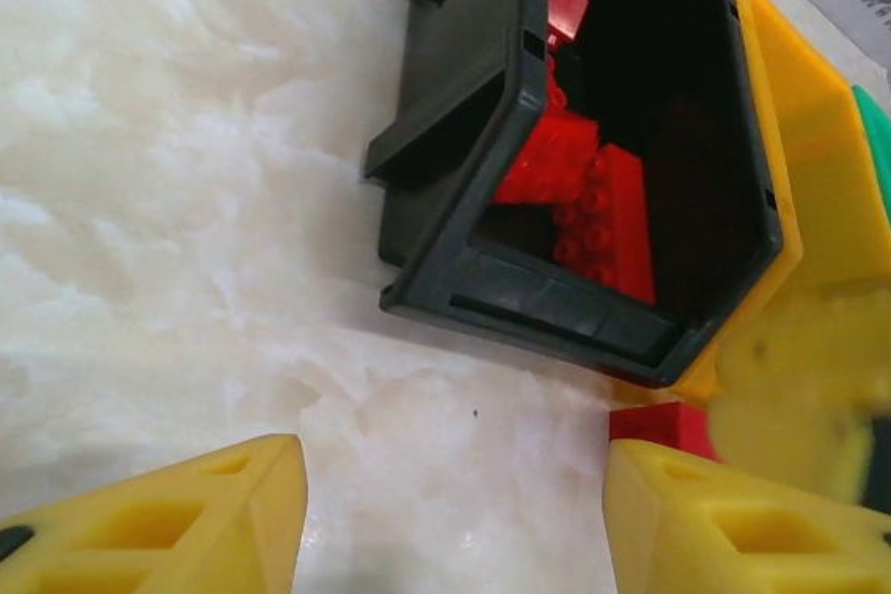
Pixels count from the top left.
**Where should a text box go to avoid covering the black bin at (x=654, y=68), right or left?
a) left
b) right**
a

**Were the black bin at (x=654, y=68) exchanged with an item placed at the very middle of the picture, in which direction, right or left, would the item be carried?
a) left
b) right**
b

